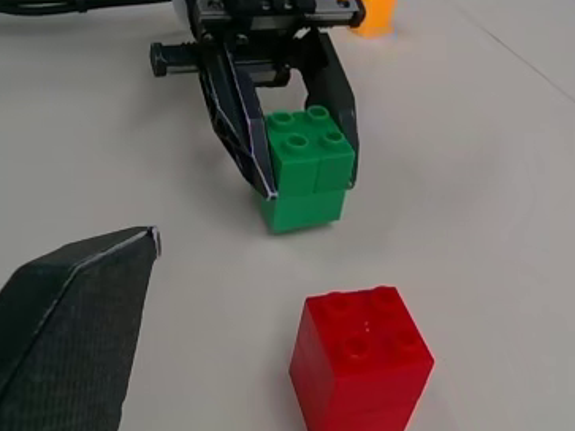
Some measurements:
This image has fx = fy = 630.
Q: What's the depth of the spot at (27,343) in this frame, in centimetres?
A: Maybe 6.4 cm.
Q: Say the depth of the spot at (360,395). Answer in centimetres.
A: Somewhere near 18.2 cm.
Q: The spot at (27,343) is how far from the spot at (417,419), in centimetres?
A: 17.3 cm
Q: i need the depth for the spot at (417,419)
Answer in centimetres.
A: About 21.2 cm.
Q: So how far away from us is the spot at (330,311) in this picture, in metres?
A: The camera is 0.189 m from the spot at (330,311).
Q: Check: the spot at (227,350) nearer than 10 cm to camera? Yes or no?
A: no
